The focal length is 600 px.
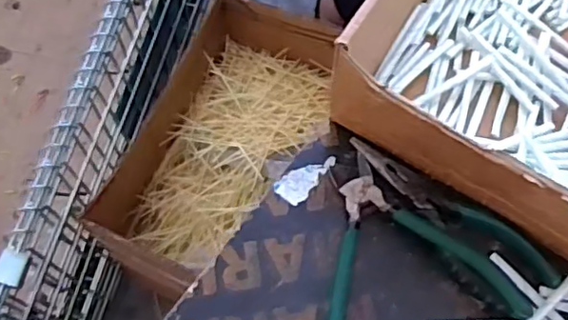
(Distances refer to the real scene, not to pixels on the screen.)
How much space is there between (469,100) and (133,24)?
1.643 ft

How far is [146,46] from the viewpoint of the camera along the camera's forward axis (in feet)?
2.729

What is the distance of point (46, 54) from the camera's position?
3.311 ft

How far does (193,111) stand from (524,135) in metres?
0.544

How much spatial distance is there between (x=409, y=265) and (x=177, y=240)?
18.14 inches

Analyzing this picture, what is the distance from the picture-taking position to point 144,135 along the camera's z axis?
75.5cm

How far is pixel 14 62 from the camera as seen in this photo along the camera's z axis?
999 mm

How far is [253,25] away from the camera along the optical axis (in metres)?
0.881

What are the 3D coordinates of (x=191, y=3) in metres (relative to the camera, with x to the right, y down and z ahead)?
(-0.152, -0.258, 0.997)

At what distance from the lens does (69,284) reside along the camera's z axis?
30.36 inches

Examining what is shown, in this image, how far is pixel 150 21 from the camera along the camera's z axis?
2.729 ft

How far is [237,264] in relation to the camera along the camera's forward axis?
39.7 centimetres

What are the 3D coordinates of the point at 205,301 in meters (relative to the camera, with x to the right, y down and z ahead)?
(-0.050, 0.092, 0.387)

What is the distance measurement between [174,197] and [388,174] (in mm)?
452

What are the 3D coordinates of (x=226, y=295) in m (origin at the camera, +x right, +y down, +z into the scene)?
(-0.037, 0.089, 0.389)

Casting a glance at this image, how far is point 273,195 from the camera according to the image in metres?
0.416
